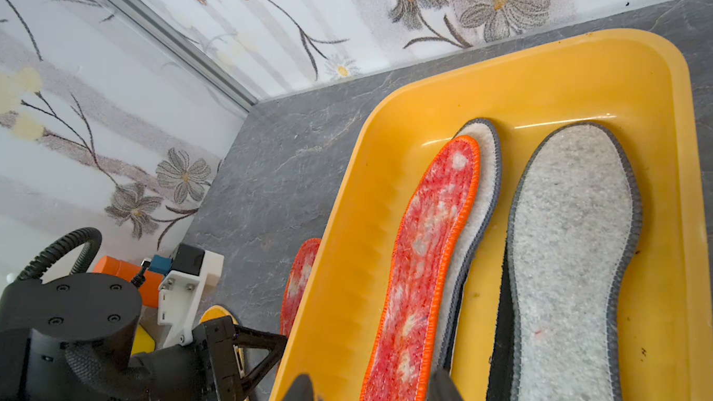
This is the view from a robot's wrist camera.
Operator: Which side of the red-orange insole at [394, 390], right or left from the camera's view, is farther from the grey-white felt insole at [575, 220] for a hand to reach in?
Robot: Left
Operator: Which side of the grey-white felt insole at [575, 220] would you tap to send it toward the middle of the picture, left or right?
Robot: Right
